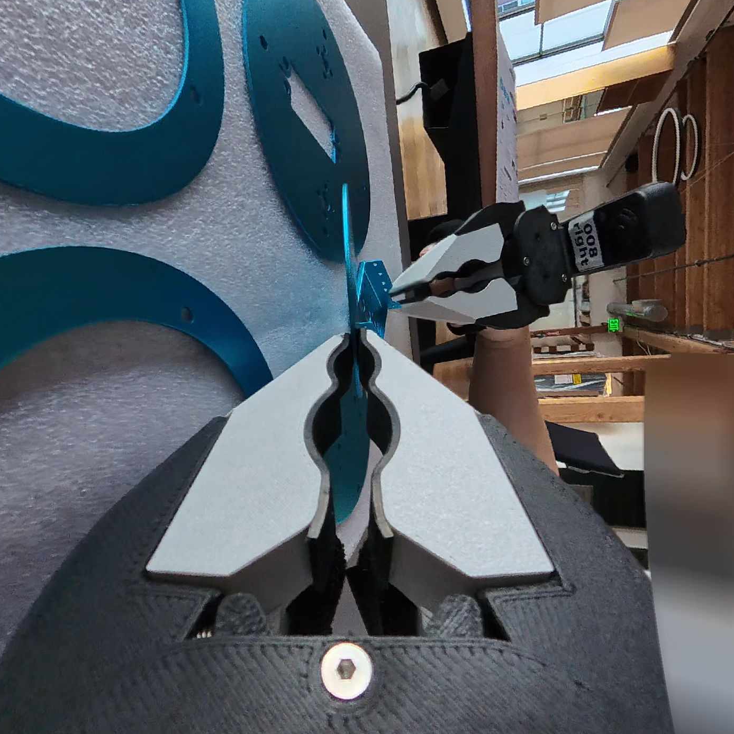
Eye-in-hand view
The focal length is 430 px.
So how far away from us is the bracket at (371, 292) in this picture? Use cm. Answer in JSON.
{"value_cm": 24.1}
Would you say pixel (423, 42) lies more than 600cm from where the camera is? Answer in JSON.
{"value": false}
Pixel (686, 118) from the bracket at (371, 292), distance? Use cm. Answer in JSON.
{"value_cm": 618.0}
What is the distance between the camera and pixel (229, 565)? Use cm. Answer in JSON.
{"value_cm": 6.4}
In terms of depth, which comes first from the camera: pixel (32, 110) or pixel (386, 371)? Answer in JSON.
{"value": "pixel (32, 110)"}
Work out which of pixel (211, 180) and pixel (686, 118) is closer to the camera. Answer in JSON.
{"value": "pixel (211, 180)"}
